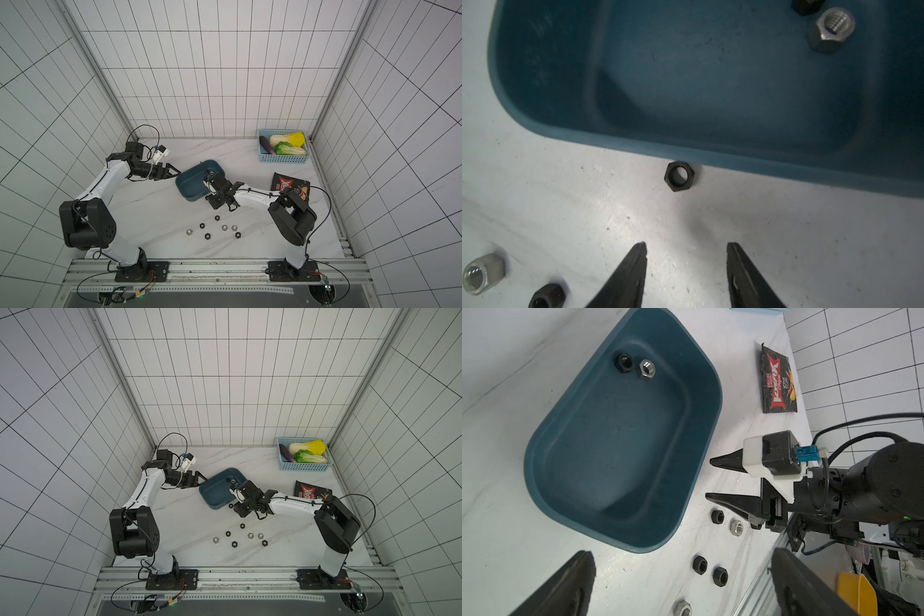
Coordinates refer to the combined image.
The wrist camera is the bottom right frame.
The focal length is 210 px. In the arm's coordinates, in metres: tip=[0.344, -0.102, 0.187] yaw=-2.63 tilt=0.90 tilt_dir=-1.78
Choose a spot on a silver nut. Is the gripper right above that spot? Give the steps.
Silver nut: pixel (647, 370)
Where the gripper would land: (578, 511)
Gap right in the image ~ 0.078 m
Gap up in the image ~ 0.175 m
Image right, in the arm's axes = (cos(yaw), sin(yaw)) = (cos(-2.63), sin(-2.63)) = (-0.872, -0.490)
Image up, in the arm's axes = (-sin(yaw), cos(yaw)) = (0.490, -0.872)
Move = gap right * image right + gap up * image up = 0.078 * (-0.872, -0.490) + 0.175 * (0.490, -0.872) = (0.018, -0.191) m
Goal = tip + move = (0.344, -0.102) + (0.018, -0.191) = (0.362, -0.293) m
Length of the move = sqrt(0.018**2 + (-0.191)**2) = 0.192 m
Lined up (within 0.02 m)? 0.192 >= 0.02, so no
